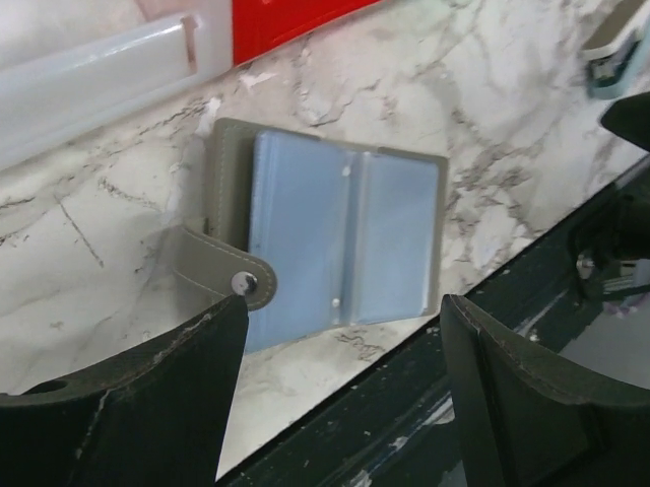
> For this image, determine the depth of the card holder @ (337,238). Use millimetres. Roughly is fine. Say it as you would aloud.
Two hundred thirty-three millimetres
> Find the distance between the spot at pixel (189,50) and the camera. Use millimetres. Roughly is fine. Say it as you would aloud.
One hundred fifty-two millimetres
> Is the separation between the spot at pixel (71,111) and the camera under 270 millimetres?
Yes
> Please report how much more distance separates the camera from the spot at pixel (252,370) than from the spot at pixel (72,60). Use millimetres. Roughly is fine. Say it as you would aloud.
Ninety-eight millimetres
> What's nearer the camera in this picture, the spot at pixel (365,176) or the spot at pixel (485,352)?
The spot at pixel (485,352)
> Quick one: depth of the spot at pixel (138,265), in millimetres? Roughly is fine. Say it as you would aloud.
One hundred ninety-two millimetres
> Distance between the card holder @ (337,238) and the spot at pixel (485,352) please
Use millimetres. Roughly is fine. Say it as you would aloud.
One hundred forty-five millimetres
> Tell me the distance between the spot at pixel (365,176) and the spot at pixel (72,60). Use millimetres. Roughly is fine. Say it as you would aloud.
One hundred forty-four millimetres
